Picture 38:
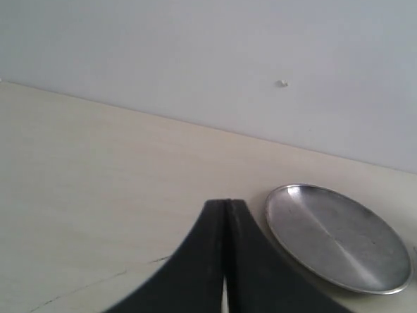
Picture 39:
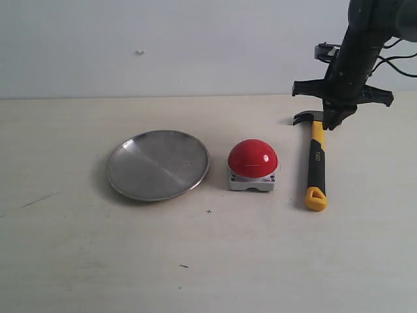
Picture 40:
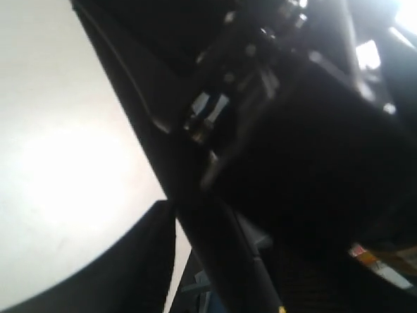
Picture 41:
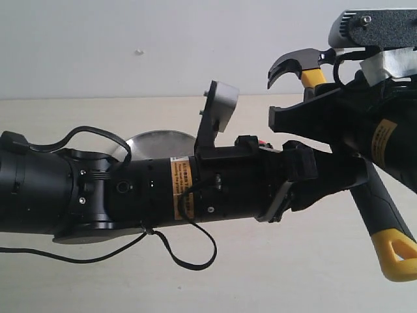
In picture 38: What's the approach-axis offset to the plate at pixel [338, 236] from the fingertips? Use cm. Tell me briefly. Looks like 30.6 cm.
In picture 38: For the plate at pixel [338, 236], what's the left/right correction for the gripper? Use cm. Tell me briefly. About 15.9 cm right, I think.
